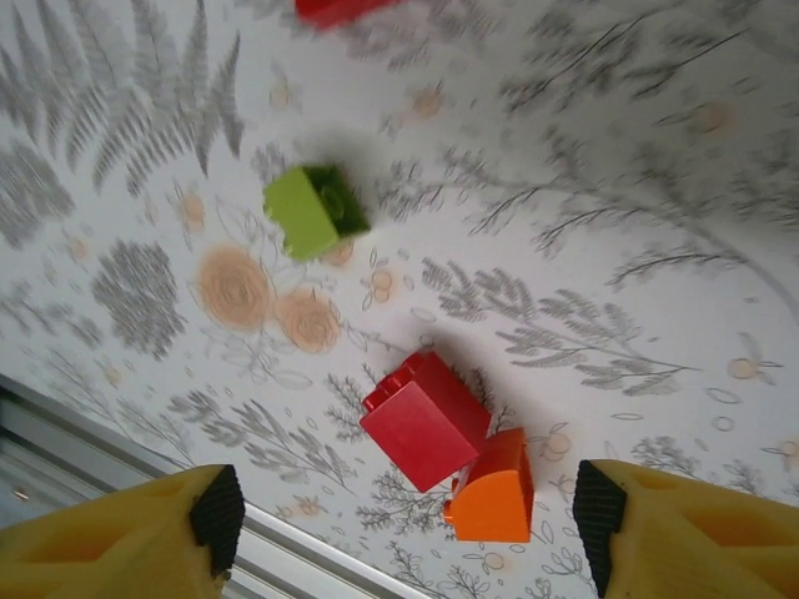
Nearest to the fingers out of the red lego at <426, 418> and the green lego at <312, 202>?
=> The red lego.
How much higher or lower than the tool line is the orange lego at <490, 508>, as seen by the wrist camera? No need to be exact.
=> Down by 78 mm.
The orange lego at <490, 508>: left or right of the hand?
=> Right.
how far ahead along the gripper direction is the orange lego at <490, 508>
No need to be exact.
=> 63 mm.
